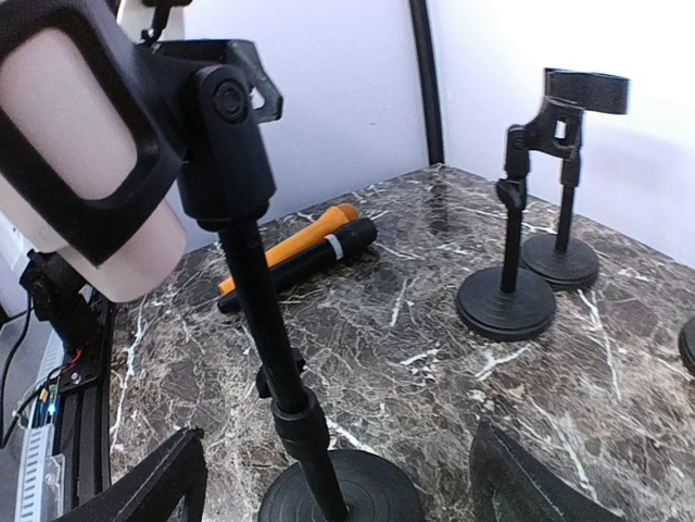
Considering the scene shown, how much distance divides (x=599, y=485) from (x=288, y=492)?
228 millimetres

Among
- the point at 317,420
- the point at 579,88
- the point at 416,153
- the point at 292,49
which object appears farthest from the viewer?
the point at 416,153

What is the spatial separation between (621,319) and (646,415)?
4.91 inches

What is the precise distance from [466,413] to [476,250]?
258 mm

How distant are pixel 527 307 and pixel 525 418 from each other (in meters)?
0.122

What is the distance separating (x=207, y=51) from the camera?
0.699ft

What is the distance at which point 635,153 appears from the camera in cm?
40.1

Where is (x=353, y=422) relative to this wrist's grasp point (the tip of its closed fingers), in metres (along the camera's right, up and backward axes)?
(0.013, -0.083, -0.198)

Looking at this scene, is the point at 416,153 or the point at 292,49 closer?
the point at 292,49

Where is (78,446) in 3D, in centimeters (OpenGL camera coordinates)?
(-26.9, -19.2, -28.9)

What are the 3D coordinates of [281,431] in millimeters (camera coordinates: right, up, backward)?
(-23, -69, -140)

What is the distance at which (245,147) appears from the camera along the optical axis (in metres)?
0.090

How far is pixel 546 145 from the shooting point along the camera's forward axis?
26.0 cm

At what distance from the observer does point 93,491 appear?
244 millimetres

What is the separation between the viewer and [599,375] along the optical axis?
26.9 cm

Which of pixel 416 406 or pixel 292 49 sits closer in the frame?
pixel 416 406

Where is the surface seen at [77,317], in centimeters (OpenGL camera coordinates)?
(-33.6, -7.2, -39.8)

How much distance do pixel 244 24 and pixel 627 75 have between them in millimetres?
617

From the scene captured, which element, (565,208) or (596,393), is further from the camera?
(565,208)

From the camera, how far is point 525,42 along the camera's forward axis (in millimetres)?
495

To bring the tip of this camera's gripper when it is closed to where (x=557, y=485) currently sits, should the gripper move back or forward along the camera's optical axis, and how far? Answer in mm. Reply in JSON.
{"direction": "back", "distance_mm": 35}

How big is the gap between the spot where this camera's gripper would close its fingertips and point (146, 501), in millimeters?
53

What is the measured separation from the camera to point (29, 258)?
33.5cm

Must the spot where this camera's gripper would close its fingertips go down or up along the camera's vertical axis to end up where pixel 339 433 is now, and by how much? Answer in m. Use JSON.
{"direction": "down", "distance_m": 0.089}

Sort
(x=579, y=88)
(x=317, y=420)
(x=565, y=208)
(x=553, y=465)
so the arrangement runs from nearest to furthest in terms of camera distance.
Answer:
(x=317, y=420) → (x=553, y=465) → (x=579, y=88) → (x=565, y=208)

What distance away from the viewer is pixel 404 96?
75.1cm

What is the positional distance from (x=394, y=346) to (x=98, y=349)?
1.225 feet
